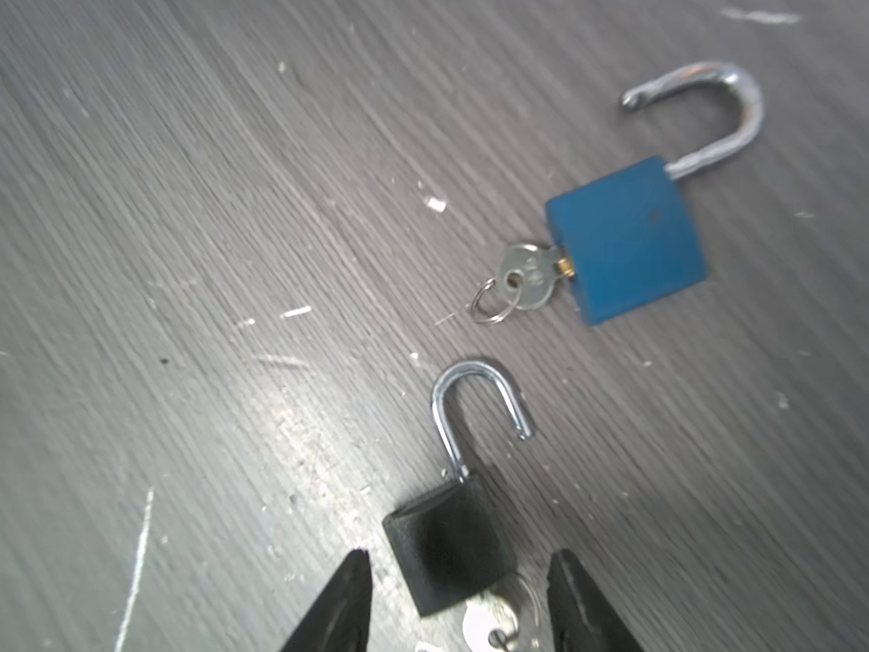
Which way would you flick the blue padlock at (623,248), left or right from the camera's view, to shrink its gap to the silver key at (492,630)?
Left.
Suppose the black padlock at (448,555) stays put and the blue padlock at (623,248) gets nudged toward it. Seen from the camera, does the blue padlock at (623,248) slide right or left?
Left.
